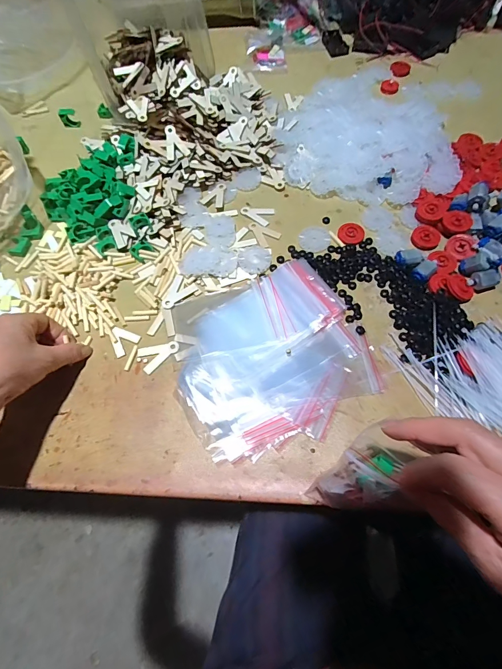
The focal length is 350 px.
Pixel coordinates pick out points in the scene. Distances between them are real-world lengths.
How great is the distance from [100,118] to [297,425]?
0.57 m

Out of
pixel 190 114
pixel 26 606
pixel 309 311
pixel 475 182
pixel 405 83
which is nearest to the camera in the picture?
pixel 309 311

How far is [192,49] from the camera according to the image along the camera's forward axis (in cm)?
53.5

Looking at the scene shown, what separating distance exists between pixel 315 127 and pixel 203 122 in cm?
16.0

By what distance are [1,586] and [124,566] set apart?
0.928 ft

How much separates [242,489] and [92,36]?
2.356 ft

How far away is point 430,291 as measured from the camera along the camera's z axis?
1.277ft

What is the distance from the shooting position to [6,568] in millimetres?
863

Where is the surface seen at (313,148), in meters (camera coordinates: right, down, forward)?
(0.084, -0.253, 0.476)

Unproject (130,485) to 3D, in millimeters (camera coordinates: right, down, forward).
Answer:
(-112, 140, 325)

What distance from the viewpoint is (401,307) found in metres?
0.39

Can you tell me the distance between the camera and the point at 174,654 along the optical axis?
83.1 cm

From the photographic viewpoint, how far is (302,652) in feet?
1.12

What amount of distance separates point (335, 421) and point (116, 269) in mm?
311

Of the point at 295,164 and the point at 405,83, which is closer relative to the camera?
the point at 295,164

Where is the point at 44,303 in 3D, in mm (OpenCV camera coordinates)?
(-243, -37, 411)

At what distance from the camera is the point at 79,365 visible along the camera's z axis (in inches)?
15.07

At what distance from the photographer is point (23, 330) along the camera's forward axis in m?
0.33

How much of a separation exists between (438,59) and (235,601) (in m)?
0.84

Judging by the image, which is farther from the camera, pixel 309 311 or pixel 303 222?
pixel 303 222

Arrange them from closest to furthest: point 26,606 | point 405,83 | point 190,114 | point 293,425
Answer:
point 293,425
point 190,114
point 405,83
point 26,606

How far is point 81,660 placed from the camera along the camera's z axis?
834 mm

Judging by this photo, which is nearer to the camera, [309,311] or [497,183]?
[309,311]
